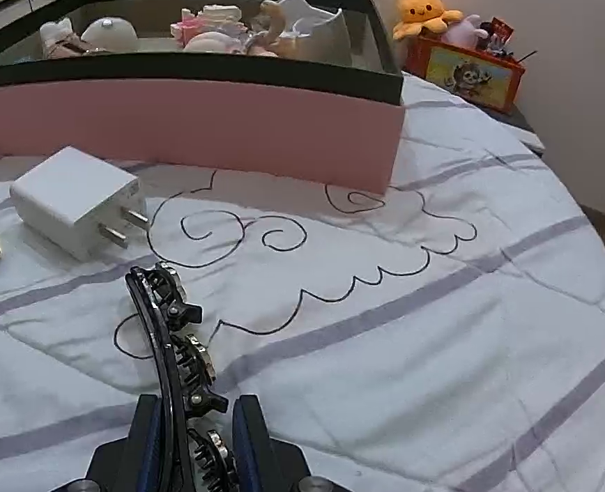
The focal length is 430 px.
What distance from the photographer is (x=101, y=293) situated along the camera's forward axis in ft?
0.455

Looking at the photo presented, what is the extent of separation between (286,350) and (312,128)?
0.324ft

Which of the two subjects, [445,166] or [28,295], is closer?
[28,295]

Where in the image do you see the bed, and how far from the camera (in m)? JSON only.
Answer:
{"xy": [447, 313], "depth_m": 0.150}

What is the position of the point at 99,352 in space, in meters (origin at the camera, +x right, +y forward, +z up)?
(-0.063, 0.121, -0.033)

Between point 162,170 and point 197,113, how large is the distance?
0.033m

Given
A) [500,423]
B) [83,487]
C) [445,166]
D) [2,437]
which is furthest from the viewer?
[445,166]

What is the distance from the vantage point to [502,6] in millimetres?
1083

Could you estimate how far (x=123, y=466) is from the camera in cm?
7.2

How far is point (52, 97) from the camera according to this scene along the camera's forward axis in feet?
0.584

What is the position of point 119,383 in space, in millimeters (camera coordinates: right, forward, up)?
(-53, 114, -41)

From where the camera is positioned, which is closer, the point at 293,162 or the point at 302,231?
the point at 302,231

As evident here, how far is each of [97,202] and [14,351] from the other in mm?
64

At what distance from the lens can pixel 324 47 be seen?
0.258 metres

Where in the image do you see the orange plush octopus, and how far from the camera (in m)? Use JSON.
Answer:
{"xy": [424, 10], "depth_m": 1.009}

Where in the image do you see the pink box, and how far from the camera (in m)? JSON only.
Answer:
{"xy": [162, 132], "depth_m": 0.190}

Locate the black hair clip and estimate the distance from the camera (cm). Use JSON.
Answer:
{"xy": [175, 341], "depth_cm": 12.1}

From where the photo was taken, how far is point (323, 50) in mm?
261

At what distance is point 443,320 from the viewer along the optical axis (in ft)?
0.483

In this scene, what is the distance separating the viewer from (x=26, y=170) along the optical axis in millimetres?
191

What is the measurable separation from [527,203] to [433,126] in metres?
0.078
